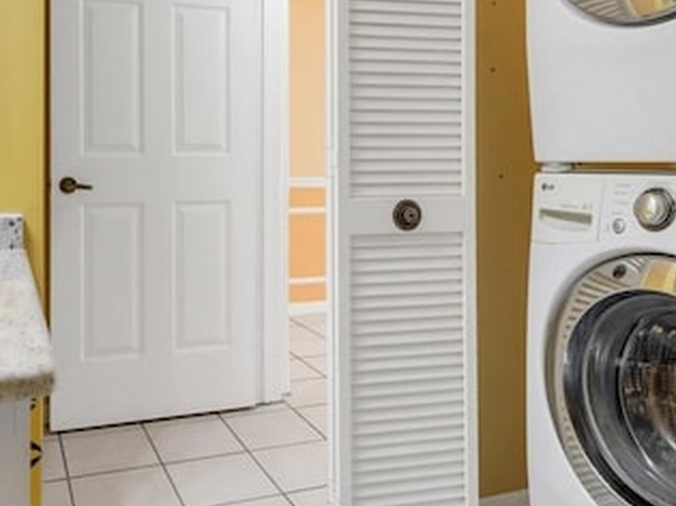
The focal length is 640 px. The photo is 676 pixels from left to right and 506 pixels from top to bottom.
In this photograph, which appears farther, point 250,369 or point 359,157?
point 250,369

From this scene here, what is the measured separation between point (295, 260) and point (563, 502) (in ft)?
9.79

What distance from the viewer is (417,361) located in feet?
4.95

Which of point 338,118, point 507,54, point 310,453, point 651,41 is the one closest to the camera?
point 651,41

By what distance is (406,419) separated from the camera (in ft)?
4.94

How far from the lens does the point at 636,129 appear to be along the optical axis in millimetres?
1223

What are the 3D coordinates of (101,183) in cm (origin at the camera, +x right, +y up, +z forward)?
(-89, 26, 228)

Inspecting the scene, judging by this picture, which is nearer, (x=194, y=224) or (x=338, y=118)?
(x=338, y=118)

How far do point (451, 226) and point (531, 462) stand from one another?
1.75 ft

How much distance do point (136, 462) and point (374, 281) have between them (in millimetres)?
1203

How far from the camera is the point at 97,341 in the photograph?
2.33 m

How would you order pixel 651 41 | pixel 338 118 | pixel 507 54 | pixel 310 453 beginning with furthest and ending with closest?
pixel 310 453
pixel 507 54
pixel 338 118
pixel 651 41

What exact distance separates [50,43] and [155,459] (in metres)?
1.52

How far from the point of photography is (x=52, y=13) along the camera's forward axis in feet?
6.99

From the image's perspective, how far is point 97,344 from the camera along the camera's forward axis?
2.33 metres

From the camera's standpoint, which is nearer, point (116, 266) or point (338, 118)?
point (338, 118)

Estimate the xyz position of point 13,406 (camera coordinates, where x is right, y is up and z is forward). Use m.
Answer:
(-0.38, -0.18, 0.71)

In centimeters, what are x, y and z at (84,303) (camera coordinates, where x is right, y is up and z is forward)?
(-95, -19, 229)

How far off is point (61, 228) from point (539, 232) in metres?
1.64

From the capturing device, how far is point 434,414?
153cm

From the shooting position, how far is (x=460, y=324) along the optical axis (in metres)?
1.55

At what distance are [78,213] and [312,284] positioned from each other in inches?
87.9

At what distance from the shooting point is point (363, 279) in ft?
4.73
